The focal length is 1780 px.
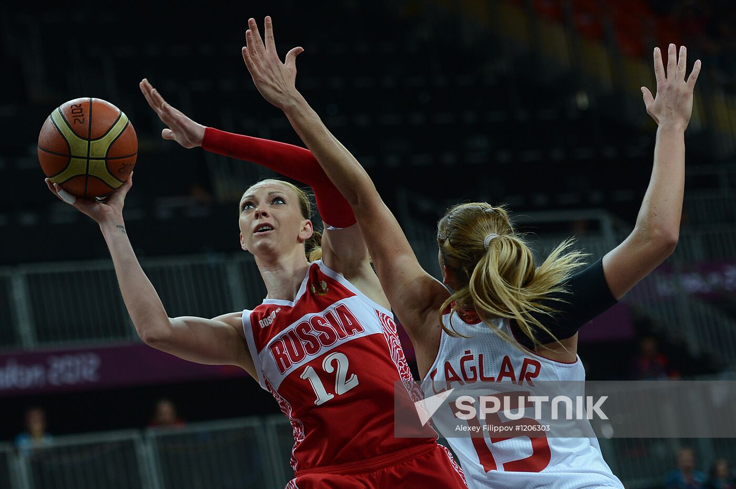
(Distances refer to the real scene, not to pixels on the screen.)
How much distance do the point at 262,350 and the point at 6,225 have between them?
13669mm

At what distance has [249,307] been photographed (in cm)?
2072

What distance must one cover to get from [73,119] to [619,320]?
15793 millimetres

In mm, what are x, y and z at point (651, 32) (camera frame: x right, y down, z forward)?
(5104, -3808, 31969)

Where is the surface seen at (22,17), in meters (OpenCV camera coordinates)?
(-5.33, -3.50, 27.39)

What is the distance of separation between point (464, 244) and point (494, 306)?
1.36 ft

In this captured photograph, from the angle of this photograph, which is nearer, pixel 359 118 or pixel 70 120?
pixel 70 120

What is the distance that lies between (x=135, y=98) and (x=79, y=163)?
19.3 metres

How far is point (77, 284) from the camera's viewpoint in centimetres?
2037

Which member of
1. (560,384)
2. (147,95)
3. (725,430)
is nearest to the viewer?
(560,384)

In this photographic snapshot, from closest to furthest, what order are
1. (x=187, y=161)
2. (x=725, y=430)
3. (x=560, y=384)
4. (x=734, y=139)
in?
(x=560, y=384) → (x=725, y=430) → (x=187, y=161) → (x=734, y=139)

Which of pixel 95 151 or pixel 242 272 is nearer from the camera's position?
pixel 95 151

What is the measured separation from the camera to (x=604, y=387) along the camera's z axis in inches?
821

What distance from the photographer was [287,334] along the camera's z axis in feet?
25.3

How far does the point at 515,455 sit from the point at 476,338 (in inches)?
15.0

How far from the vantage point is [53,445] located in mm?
17109

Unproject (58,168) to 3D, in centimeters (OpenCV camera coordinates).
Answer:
(-128, -31, 734)

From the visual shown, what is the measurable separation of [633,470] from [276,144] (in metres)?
13.3

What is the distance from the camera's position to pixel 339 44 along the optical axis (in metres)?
31.3

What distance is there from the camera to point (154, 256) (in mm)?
21859

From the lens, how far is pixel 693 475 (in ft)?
63.0

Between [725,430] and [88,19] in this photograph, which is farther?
[88,19]

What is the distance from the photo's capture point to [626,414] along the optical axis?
20328 mm
